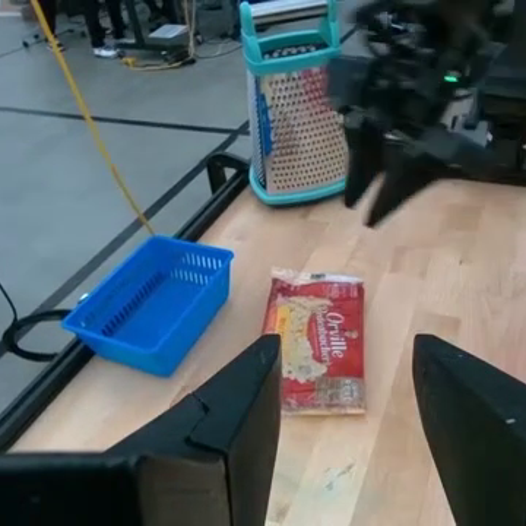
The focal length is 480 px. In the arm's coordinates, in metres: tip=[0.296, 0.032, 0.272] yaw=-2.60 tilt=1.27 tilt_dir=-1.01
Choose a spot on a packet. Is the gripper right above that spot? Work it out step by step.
Packet: at (320, 339)
Spot straight below the gripper: below the picture
Error right in the picture ~ -0.006 m
Error up in the picture ~ 0.246 m
Picture right, in the arm's axes = (cos(yaw), sin(yaw)) = (cos(-2.60), sin(-2.60)) = (-0.857, -0.516)
Picture up, in the arm's axes = (-sin(yaw), cos(yaw)) = (0.516, -0.857)
Move = error right * picture right + error up * picture up = -0.006 * (-0.857, -0.516) + 0.246 * (0.516, -0.857) = (0.132, -0.208) m
New position = tip + move = (0.296, 0.032) + (0.132, -0.208) = (0.428, -0.176) m
Length of the move = sqrt(0.132**2 + (-0.208)**2) = 0.246 m
Lined up (within 0.02 m)? 0.246 >= 0.02, so no
